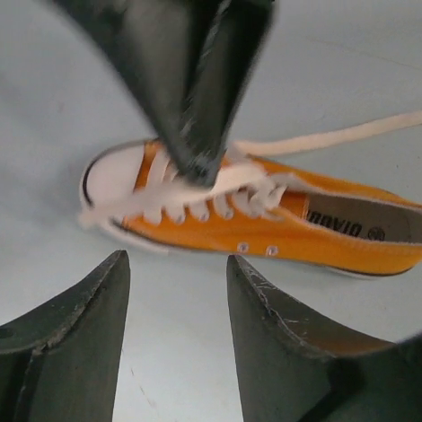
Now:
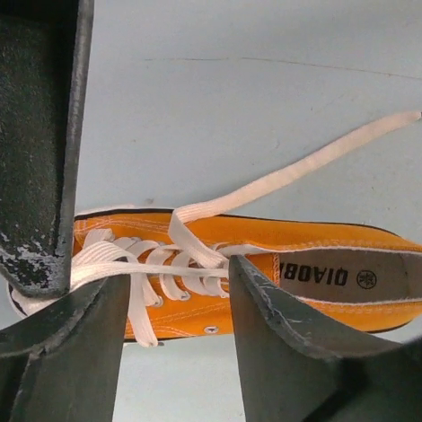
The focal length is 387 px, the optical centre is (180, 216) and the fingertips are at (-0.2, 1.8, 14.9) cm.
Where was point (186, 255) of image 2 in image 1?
[241, 178]
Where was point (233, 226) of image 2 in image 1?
[278, 163]
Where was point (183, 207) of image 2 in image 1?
[240, 141]
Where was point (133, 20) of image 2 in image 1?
out of view
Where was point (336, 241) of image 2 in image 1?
[359, 193]
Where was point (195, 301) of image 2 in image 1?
[237, 218]
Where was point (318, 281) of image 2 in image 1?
[336, 229]
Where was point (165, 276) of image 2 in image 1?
[219, 193]
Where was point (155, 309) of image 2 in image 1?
[201, 220]
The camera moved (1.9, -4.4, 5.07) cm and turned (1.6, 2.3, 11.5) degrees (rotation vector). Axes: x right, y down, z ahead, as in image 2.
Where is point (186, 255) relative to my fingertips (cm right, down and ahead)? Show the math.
In image 1: (241, 178)
Lens distortion: small
Corrected for the turn = (241, 178) rotated by (-1.6, -2.3, -11.5) degrees = (217, 179)
Disparity in y = 179 - 255 = -76 px
Pixels from centre = 179 - 216 = -37 px
Depth = (focal length * move down - pixels from centre * move ahead) / disparity = (387 * (-4.4) - (-37) * 5.07) / (-76) = (-1702.8 - (-187.59)) / (-76) = -1515.21 / (-76) = 19.9 cm
Right of the camera = (x - centre x) * depth / focal length = (186 - 180) * 19.9 / 387 = 0.3 cm
Down from the camera = (y - centre y) * depth / focal length = (255 - 216) * 19.9 / 387 = 2.0 cm
From the fingertips = (right, down, depth) - fingertips = (0.3, 2.0, 19.9) - (-0.2, 1.8, 14.9) = (0.5, 0.2, 5.0) cm
Would the fingertips close on that exact spot? no
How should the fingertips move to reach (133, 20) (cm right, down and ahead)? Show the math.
In image 1: out of view, so can't triangulate
Depth by eye ≈ 30.2 cm
Right of the camera = (x - centre x) * depth / focal length = (133 - 180) * 30.2 / 387 = -3.7 cm
Down from the camera = (y - centre y) * depth / focal length = (20 - 216) * 30.2 / 387 = -15.3 cm
From the fingertips = (right, down, depth) - fingertips = (-3.7, -15.3, 30.2) - (-0.2, 1.8, 14.9) = (-3.5, -17.1, 15.3) cm
Would the fingertips close on that exact spot? no
